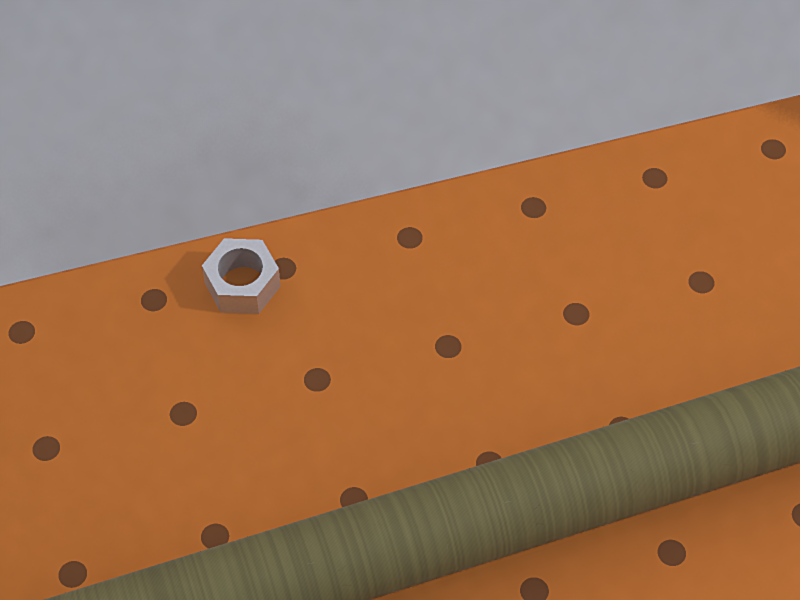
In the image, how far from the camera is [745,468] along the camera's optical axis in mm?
472

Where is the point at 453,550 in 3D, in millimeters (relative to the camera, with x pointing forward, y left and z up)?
(457, -14, -64)

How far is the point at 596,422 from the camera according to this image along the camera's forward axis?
1.636 feet

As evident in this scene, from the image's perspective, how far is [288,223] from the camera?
53.3 cm

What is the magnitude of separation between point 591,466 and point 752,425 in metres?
0.045

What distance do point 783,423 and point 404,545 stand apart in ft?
0.348

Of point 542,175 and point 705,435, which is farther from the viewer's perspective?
point 542,175

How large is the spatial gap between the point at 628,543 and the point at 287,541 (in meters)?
0.094

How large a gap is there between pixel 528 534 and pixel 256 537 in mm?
70

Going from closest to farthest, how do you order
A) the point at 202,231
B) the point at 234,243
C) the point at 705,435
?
the point at 705,435
the point at 234,243
the point at 202,231

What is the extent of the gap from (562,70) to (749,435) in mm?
1255

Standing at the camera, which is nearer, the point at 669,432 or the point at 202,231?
the point at 669,432

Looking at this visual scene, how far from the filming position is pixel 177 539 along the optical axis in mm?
480

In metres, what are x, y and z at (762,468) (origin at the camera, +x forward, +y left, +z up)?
(0.475, -0.097, -0.045)

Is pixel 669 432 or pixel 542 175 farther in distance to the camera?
pixel 542 175

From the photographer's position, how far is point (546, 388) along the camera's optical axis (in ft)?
1.655

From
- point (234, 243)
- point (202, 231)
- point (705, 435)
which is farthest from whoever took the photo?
point (202, 231)

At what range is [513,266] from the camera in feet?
1.724

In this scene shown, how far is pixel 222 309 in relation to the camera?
1.690 ft

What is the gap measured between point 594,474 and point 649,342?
63mm

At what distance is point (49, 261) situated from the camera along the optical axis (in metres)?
1.584

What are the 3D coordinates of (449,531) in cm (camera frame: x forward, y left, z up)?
(45.6, -1.3, -5.9)

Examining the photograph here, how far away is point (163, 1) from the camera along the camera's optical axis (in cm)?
174.1
